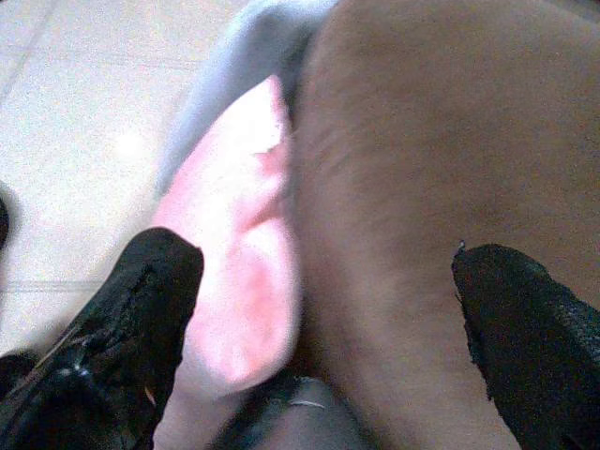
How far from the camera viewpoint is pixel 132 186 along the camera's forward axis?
27.44 inches

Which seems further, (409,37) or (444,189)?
(409,37)

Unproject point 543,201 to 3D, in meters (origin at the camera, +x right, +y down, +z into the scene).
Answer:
(0.140, -0.013, 0.220)

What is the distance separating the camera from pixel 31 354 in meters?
0.534

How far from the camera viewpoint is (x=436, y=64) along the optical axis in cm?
28.6

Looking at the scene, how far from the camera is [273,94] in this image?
347mm

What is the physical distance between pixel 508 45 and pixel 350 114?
154 millimetres

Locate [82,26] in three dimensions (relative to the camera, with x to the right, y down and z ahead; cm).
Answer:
(-53.8, -48.5, 93.0)

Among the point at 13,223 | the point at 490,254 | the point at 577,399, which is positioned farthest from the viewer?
the point at 13,223

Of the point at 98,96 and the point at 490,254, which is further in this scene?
the point at 98,96

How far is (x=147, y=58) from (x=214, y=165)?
76.3 centimetres

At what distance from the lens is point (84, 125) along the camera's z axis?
0.761 meters

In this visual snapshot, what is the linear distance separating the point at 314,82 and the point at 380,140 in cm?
8.7

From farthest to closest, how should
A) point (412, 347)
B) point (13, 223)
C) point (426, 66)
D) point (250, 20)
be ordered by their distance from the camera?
point (13, 223) > point (250, 20) > point (426, 66) > point (412, 347)

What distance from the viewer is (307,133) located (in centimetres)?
27.7

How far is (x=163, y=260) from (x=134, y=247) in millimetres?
10

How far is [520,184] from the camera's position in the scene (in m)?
0.225

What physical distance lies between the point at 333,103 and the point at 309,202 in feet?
0.269

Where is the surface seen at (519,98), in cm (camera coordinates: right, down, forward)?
(15.4, -8.8, 26.7)

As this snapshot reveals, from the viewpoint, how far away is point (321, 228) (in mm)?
232

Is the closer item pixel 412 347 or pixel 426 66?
pixel 412 347

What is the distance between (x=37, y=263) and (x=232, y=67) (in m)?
0.453

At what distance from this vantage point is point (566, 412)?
0.064 metres
